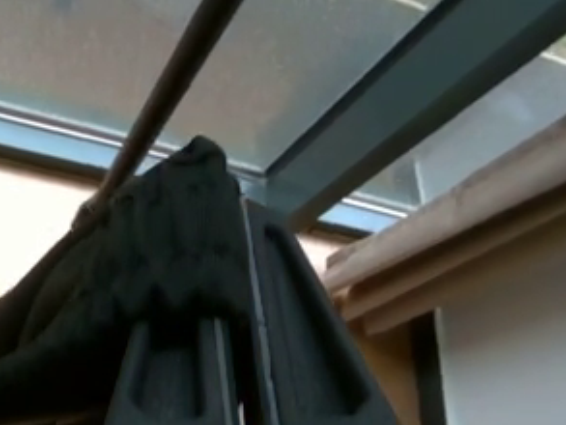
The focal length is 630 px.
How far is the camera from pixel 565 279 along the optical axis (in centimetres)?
141.6

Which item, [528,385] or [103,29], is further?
[528,385]

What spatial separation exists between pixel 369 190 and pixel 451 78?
59.9 centimetres

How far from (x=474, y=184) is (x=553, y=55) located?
0.260 m

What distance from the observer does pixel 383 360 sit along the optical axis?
65.09 inches

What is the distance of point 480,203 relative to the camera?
1.245 m

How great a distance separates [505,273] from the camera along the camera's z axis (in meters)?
1.353

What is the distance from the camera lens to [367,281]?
1559 millimetres

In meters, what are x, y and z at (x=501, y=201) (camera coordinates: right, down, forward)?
(0.385, -0.016, 1.214)

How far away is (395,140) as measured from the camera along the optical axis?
124.4 cm

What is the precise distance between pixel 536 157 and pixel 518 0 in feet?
0.903

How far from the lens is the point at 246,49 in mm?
1230

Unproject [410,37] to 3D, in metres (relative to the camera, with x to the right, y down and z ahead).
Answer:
(0.228, -0.321, 1.235)

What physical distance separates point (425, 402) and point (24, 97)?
1213 mm

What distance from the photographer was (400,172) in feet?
5.334

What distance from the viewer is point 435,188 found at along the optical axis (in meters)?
1.683

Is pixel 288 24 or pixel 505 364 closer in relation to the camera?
pixel 288 24

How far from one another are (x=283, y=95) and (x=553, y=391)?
824 millimetres

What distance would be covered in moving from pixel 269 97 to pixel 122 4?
387 mm

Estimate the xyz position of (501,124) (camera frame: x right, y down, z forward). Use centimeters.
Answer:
(45.0, -18.2, 142.8)

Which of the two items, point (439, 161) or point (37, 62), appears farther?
point (439, 161)
